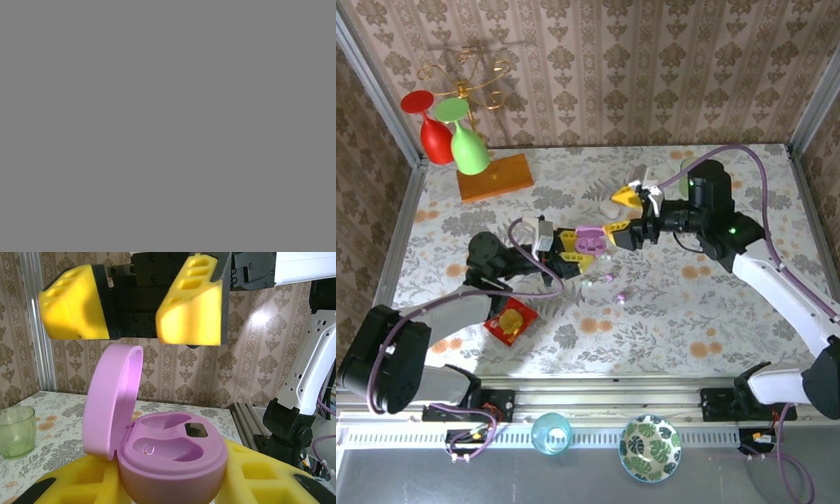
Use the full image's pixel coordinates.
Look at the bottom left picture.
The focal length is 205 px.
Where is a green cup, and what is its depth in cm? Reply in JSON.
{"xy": [16, 431], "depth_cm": 41.0}
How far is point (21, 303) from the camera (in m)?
0.669
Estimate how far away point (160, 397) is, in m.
0.793
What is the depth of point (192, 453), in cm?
7.1
